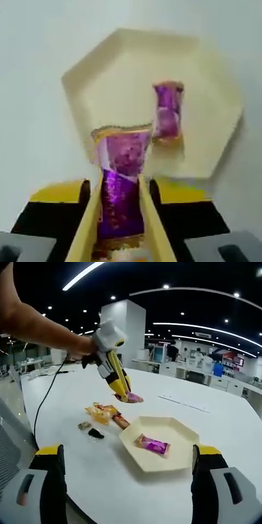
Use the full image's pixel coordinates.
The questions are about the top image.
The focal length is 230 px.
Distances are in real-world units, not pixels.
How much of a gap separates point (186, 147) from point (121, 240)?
0.16 metres

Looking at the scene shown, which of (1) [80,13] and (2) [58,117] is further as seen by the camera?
(1) [80,13]

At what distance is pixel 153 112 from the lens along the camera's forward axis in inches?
10.87

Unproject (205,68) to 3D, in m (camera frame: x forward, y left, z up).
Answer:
(0.295, -0.103, 0.082)

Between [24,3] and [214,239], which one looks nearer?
[214,239]

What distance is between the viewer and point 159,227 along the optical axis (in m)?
0.08

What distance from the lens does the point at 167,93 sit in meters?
0.27

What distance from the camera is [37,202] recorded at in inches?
3.44

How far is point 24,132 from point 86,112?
0.266ft

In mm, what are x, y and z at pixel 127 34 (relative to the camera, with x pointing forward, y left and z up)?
(301, 4, 133)

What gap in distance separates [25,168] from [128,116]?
0.442 feet

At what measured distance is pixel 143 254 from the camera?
8.23 inches

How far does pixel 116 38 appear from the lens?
299 millimetres

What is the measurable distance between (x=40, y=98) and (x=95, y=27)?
6.01 inches

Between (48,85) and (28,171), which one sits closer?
(28,171)

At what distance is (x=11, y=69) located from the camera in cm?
29.9

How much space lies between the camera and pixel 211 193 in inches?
9.46
